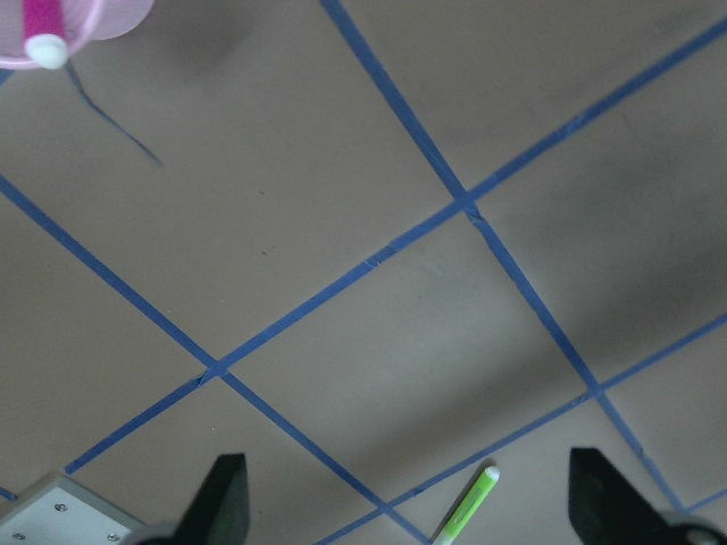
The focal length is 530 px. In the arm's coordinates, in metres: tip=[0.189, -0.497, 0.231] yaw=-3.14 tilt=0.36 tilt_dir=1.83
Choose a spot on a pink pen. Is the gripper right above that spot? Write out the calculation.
Pink pen: at (47, 48)
Going straight down, the gripper lands at: (349, 205)
Gap right in the picture ≈ -0.127 m
Gap up in the picture ≈ 0.113 m
Picture right, in the arm's axes = (cos(yaw), sin(yaw)) = (cos(-3.14), sin(-3.14)) = (-1.000, -0.002)
Picture up, in the arm's axes = (-sin(yaw), cos(yaw)) = (0.002, -1.000)
Move = gap right · picture right + gap up · picture up = -0.127 · (-1.000, -0.002) + 0.113 · (0.002, -1.000) = (0.127, -0.113) m
Goal = tip + move = (0.189, -0.497) + (0.127, -0.113) = (0.316, -0.610) m
Distance to move = √(0.127² + (-0.113)²) = 0.170 m
Lined up (within 0.02 m)? 0.170 ≥ 0.02, so no
